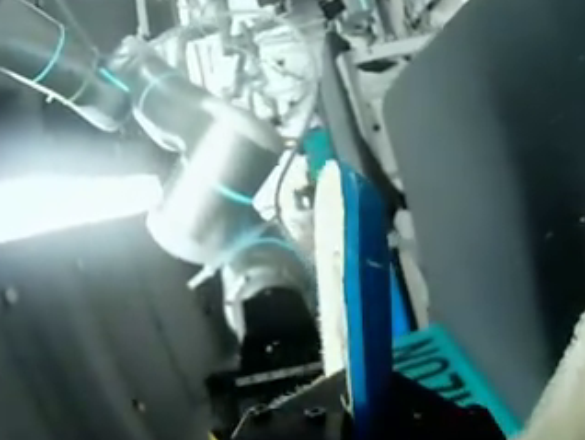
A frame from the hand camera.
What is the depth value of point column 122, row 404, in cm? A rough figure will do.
292 centimeters.
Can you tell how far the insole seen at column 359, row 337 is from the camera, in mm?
91 millimeters.
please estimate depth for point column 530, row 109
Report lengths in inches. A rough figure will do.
7 inches.
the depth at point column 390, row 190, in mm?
1201 millimeters.
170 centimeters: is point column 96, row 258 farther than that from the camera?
Yes.
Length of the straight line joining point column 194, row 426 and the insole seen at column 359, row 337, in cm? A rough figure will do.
453 centimeters.
